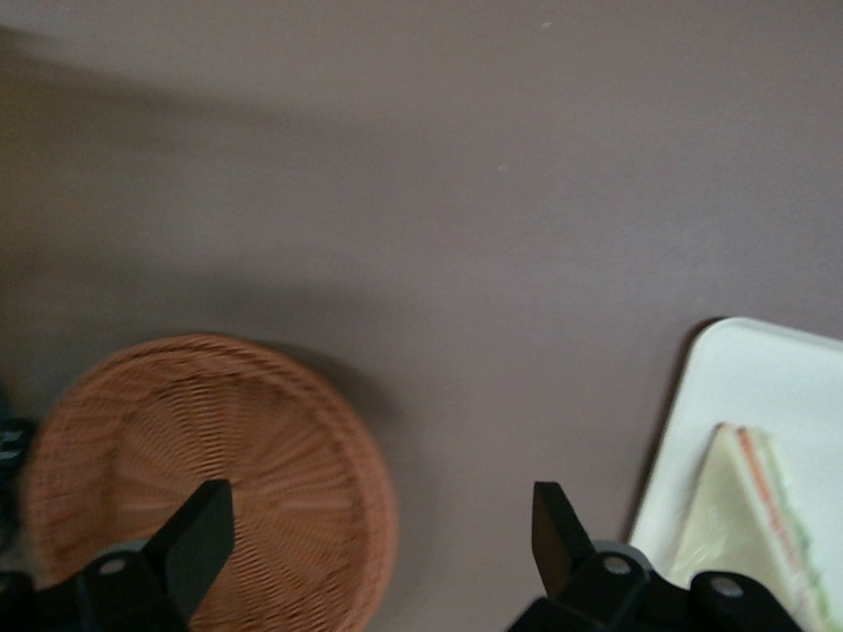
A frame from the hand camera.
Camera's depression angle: 83°
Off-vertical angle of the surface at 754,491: 89°
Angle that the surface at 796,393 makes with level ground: 1°
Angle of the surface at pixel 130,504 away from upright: 87°
